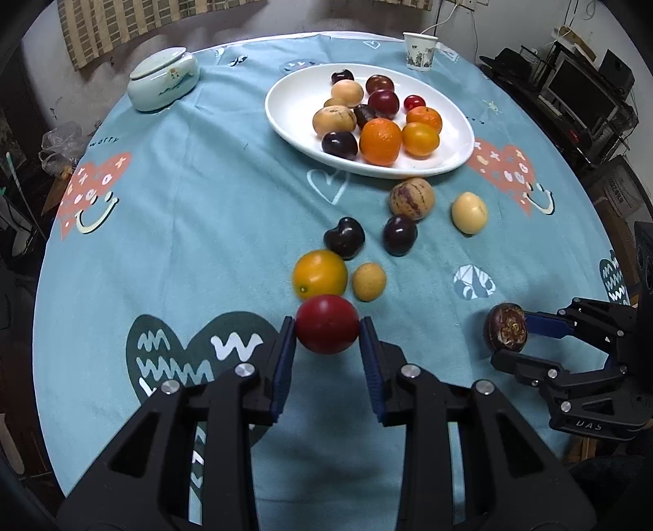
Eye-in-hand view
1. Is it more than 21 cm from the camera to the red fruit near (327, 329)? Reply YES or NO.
NO
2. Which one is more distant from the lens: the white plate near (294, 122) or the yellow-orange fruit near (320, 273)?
white plate
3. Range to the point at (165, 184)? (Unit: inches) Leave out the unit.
9
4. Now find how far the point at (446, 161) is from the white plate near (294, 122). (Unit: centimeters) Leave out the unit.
18
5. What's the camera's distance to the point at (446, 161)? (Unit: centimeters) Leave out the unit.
24
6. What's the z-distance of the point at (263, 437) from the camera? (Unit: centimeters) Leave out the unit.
14
